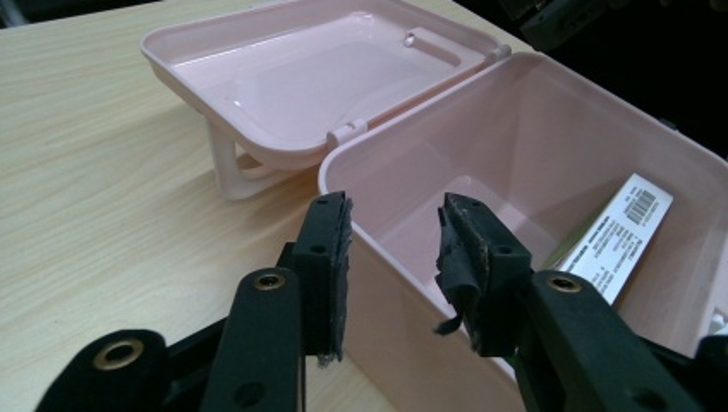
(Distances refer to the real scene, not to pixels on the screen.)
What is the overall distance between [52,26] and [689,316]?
0.562m

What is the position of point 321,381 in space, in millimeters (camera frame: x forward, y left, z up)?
(225, 24, -107)

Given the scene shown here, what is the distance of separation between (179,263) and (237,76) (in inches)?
5.24

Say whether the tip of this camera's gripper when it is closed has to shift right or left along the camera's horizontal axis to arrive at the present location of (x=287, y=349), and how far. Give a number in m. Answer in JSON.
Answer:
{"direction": "left", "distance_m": 0.022}

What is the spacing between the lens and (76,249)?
0.246 metres

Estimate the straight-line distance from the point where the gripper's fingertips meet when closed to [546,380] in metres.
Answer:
0.057

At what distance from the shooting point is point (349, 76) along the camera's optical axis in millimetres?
266

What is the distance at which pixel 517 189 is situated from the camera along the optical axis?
33.1cm

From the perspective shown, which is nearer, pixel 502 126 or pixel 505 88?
pixel 505 88

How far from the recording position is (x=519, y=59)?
0.260 metres

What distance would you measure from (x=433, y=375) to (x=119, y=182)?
0.265 m

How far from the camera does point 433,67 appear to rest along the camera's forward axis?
286 mm

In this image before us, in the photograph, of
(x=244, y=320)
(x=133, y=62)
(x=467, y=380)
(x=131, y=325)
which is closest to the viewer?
(x=244, y=320)

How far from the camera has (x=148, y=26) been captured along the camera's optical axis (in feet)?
1.358

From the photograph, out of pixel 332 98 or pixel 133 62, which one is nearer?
pixel 332 98

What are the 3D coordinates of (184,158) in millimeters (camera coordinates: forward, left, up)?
(309, 148, 39)

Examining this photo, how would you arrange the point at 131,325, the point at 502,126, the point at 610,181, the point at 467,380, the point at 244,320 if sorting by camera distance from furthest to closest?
1. the point at 502,126
2. the point at 610,181
3. the point at 131,325
4. the point at 467,380
5. the point at 244,320

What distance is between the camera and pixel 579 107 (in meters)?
0.262

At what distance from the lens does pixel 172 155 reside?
0.309m

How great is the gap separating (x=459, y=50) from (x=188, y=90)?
20.1cm

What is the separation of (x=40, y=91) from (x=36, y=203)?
129 mm

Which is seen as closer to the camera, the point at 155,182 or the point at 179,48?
the point at 179,48

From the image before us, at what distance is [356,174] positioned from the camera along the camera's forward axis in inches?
7.55

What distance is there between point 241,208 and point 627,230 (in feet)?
0.856

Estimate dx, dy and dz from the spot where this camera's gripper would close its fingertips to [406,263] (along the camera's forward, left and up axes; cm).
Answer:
(17.5, -2.3, -3.8)

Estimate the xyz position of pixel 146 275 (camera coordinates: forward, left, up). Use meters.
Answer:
(0.244, 0.142, -0.046)

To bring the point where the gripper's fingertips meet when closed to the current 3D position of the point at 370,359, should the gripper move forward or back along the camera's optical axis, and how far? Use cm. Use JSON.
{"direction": "forward", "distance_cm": 10.0}
